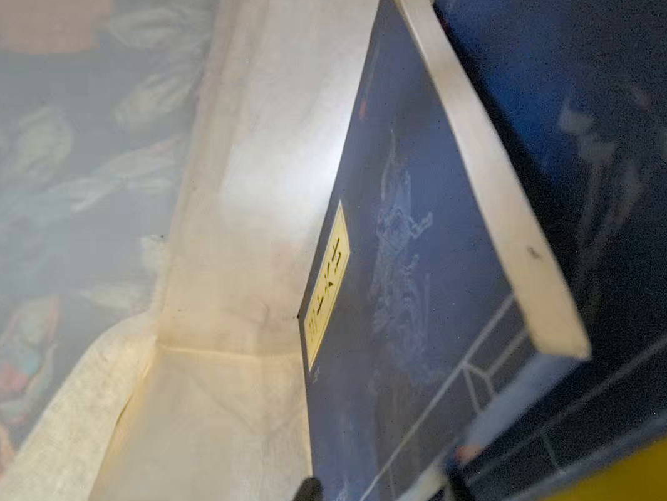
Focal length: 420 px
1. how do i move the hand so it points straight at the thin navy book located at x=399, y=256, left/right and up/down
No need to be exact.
The move is 1 centimeter right and 4 centimeters up.
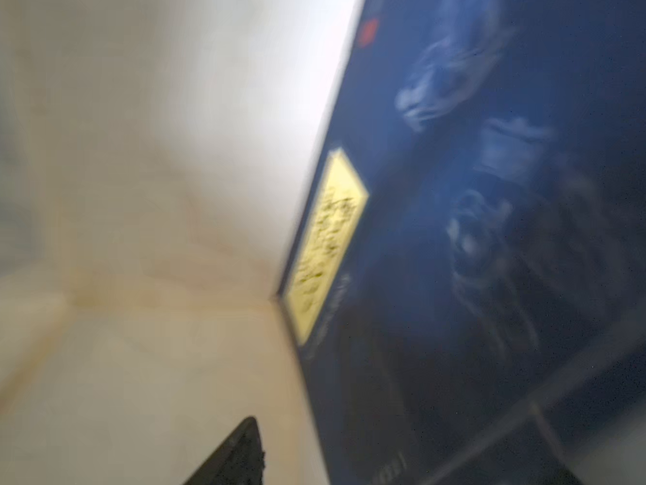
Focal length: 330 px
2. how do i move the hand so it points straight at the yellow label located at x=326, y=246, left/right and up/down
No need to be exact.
The move is 2 centimeters left and 2 centimeters up.
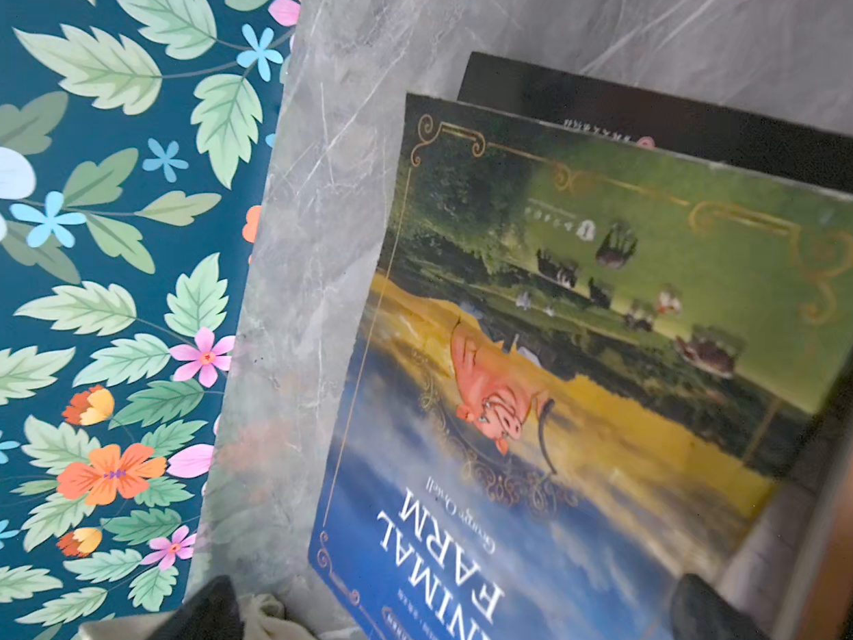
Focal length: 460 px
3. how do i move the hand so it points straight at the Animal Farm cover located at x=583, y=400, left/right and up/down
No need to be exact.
The move is 4 centimeters right and 2 centimeters up.
